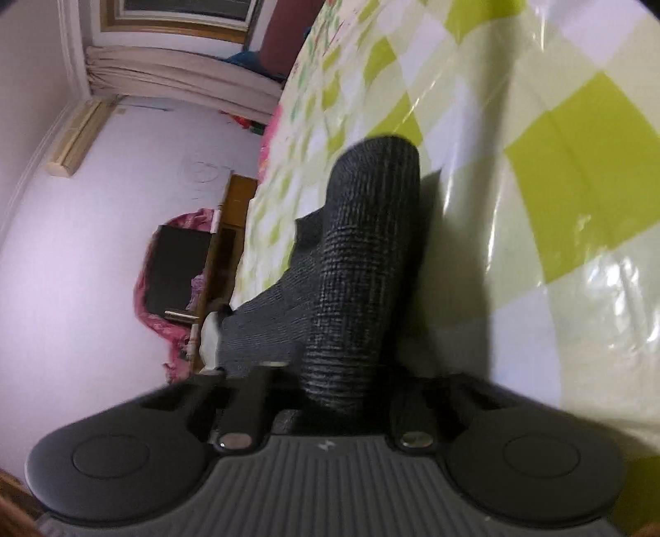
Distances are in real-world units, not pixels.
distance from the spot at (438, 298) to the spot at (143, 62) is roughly 2.899 m
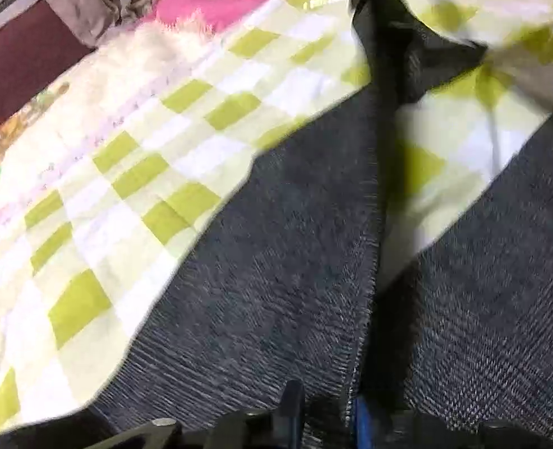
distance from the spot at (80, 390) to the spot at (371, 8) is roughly 0.333 m
